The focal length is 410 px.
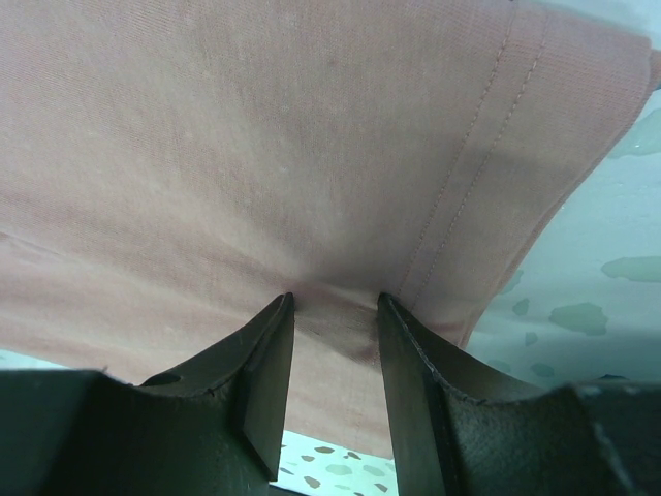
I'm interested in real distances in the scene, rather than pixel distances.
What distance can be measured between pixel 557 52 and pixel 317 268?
3.52 inches

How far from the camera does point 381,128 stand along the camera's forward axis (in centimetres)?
10.5

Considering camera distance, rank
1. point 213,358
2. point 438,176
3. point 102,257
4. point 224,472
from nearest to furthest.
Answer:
1. point 224,472
2. point 213,358
3. point 438,176
4. point 102,257

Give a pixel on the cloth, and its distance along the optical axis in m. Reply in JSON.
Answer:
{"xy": [257, 125], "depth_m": 0.112}

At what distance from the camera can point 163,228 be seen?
14.4 centimetres

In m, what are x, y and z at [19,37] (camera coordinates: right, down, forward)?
(-0.087, -0.059, 0.110)

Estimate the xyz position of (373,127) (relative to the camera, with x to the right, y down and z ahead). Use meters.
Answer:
(0.009, -0.033, 0.105)

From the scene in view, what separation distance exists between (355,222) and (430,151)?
3.1 centimetres

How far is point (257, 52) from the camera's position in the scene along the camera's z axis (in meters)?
0.099

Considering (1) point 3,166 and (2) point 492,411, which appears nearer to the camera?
(2) point 492,411

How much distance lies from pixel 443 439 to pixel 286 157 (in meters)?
0.084

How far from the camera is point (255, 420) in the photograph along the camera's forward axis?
81 mm

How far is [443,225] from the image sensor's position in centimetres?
11.8

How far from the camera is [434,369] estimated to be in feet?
0.263

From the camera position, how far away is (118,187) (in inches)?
5.38

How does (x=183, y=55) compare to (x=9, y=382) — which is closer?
(x=9, y=382)

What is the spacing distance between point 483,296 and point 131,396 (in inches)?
4.46

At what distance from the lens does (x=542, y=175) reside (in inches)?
4.05
